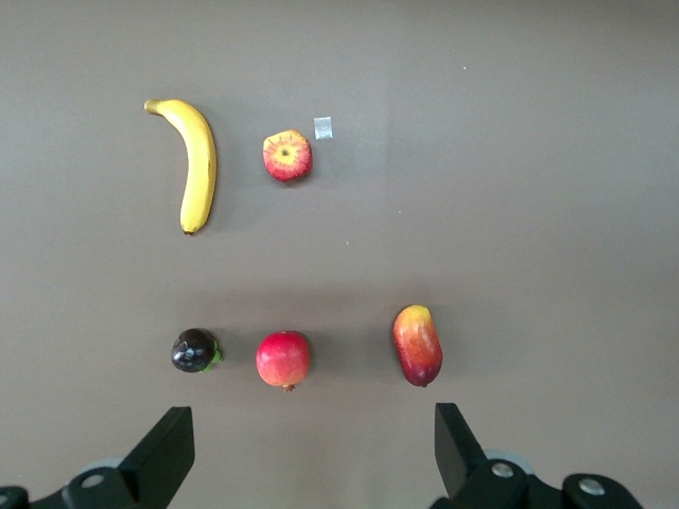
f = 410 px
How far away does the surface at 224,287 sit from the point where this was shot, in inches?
24.4

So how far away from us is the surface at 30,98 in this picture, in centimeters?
57.0

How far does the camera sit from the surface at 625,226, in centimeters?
61.4

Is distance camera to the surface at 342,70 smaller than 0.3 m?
nope

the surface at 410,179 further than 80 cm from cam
nope

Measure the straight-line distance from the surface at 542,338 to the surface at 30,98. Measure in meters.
0.830

